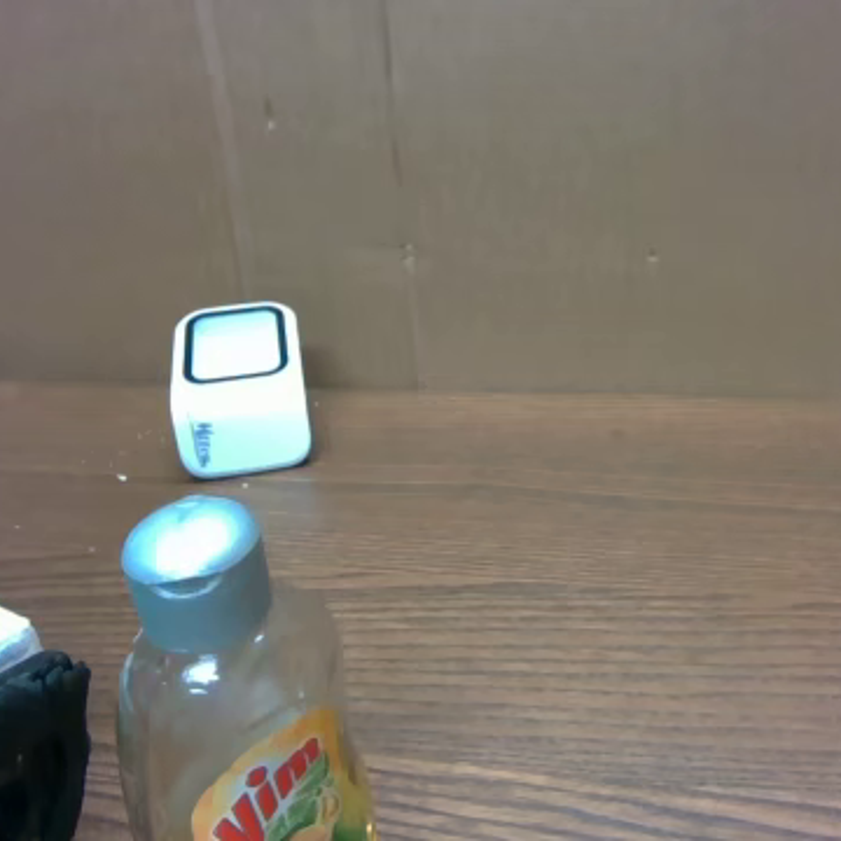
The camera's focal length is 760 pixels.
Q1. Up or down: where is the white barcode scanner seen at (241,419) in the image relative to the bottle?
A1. up

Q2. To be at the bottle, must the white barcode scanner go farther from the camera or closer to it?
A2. closer

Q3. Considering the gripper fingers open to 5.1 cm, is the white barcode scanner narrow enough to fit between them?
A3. nope

